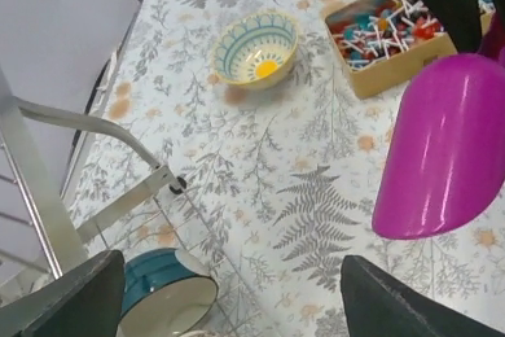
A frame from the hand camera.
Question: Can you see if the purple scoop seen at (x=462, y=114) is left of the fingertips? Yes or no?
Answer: No.

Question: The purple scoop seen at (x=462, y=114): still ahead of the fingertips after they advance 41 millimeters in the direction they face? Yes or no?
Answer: Yes.

